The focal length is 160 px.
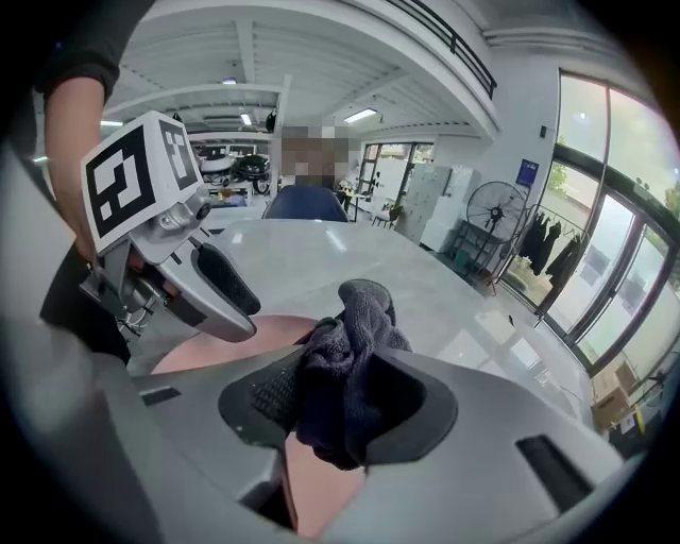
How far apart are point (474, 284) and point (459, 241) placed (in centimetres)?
101.1

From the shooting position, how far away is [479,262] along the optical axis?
7.476ft

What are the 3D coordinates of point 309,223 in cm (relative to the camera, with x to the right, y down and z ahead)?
(-9.5, -15.1, 53.0)

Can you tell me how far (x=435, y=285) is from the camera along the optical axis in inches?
14.24

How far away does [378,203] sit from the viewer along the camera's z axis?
4820 mm

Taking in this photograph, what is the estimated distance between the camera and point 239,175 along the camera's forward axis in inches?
45.68

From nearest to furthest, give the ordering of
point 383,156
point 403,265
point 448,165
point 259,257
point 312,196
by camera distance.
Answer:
1. point 259,257
2. point 403,265
3. point 312,196
4. point 448,165
5. point 383,156

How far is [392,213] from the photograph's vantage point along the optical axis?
3.36 metres

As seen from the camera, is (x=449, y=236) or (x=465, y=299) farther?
(x=449, y=236)

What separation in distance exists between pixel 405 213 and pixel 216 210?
11.656 feet

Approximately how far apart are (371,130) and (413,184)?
3.11 metres

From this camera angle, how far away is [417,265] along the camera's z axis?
16.92 inches

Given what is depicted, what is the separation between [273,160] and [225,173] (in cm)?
43.4

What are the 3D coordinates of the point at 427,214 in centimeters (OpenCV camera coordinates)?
(179.9, -108.4, 289.3)

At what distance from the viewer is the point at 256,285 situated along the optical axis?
256 mm

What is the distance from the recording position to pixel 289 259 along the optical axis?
0.34 metres

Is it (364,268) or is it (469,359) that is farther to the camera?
(364,268)

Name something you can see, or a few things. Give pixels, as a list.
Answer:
- dark grey cloth (356, 318)
